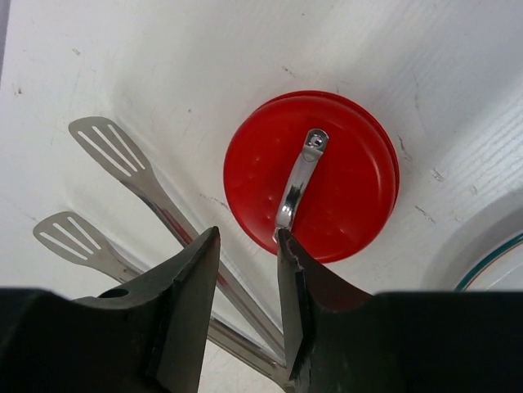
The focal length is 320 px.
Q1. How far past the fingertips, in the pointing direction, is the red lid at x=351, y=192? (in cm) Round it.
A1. 3 cm

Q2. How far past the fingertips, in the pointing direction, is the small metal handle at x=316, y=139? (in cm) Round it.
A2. 4 cm

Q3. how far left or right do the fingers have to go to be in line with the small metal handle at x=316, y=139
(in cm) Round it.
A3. right 3 cm

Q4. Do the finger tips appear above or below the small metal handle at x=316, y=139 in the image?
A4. below

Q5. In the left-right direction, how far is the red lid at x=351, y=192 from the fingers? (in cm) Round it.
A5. right 5 cm

